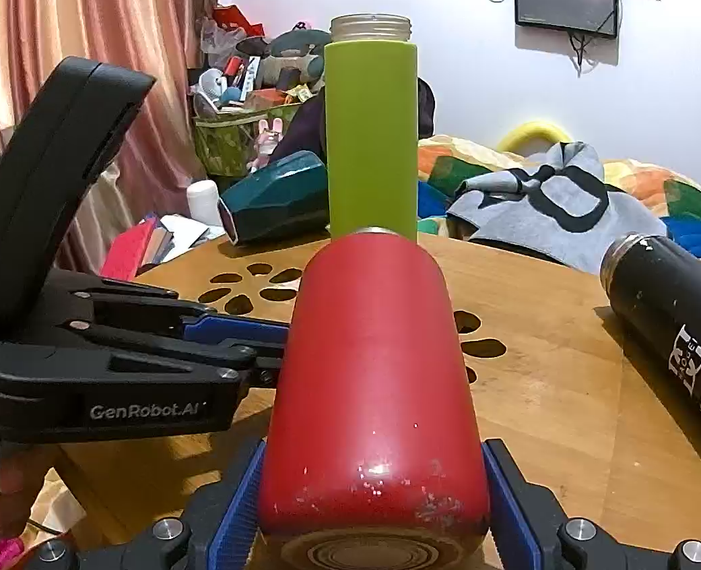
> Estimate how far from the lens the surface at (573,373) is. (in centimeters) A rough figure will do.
Roughly 19 cm from the viewpoint.
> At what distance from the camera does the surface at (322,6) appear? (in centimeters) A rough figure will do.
The camera is 174 cm from the surface at (322,6).
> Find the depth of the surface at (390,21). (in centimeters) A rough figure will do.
Roughly 23 cm from the viewpoint.
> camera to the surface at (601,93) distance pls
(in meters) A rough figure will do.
Depth: 1.31 m.
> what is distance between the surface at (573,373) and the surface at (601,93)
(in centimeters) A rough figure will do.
My estimate is 164 cm.
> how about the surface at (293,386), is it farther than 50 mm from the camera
Yes.
